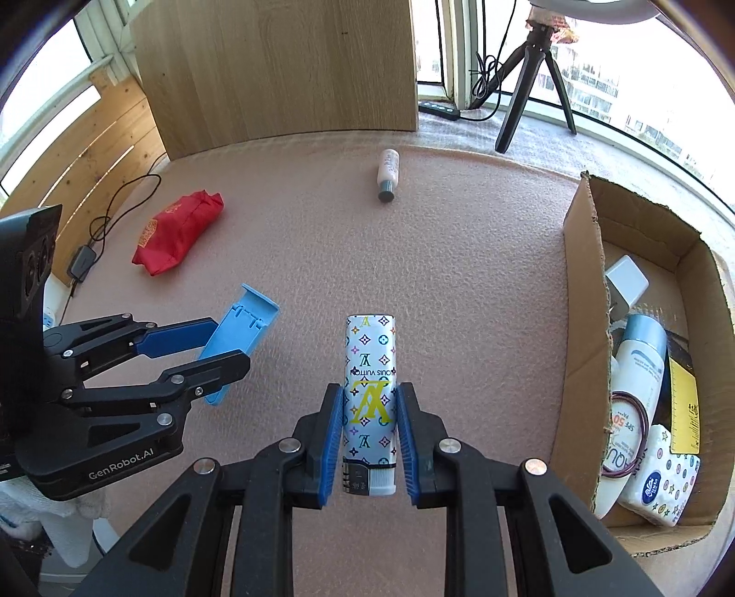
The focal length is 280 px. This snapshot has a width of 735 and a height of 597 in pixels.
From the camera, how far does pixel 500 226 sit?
0.724 ft

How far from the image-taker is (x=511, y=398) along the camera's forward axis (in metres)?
0.160

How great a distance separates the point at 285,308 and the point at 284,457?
6.18 inches

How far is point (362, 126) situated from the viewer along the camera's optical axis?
1.087ft

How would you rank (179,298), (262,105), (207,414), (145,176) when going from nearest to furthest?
1. (207,414)
2. (179,298)
3. (262,105)
4. (145,176)

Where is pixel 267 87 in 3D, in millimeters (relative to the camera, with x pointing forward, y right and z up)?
(301, -153, 349)

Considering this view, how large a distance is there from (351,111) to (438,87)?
183 mm

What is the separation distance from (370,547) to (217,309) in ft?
0.733

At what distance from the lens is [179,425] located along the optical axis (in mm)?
94

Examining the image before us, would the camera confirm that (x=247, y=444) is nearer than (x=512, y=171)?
Yes

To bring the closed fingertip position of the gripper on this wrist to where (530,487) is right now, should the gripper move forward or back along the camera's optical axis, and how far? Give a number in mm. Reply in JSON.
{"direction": "back", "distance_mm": 73}

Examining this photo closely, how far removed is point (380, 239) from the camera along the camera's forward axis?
23.2cm

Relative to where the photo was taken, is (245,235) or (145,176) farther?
(145,176)

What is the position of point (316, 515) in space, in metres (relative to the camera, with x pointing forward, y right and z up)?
(0.146, -0.033, -0.124)

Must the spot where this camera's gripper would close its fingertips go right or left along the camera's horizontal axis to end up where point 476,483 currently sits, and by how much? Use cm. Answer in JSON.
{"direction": "right", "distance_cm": 2.7}

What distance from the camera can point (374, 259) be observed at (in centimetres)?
22.4

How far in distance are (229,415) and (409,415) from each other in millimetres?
152

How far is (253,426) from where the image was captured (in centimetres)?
17.8

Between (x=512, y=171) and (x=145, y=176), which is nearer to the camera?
(x=512, y=171)

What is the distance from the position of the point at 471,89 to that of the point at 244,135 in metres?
0.381

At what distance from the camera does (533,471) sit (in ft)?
0.203

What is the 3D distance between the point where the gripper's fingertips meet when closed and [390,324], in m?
0.035

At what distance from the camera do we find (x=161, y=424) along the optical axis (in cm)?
8.4

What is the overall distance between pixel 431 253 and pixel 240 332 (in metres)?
0.153

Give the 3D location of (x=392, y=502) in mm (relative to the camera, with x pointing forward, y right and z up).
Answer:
(144, 14, -110)

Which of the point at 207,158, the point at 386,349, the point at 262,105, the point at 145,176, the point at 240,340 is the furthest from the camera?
the point at 145,176

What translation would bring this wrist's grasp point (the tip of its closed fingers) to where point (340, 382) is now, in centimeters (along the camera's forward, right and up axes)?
(5.5, -2.0, -0.5)
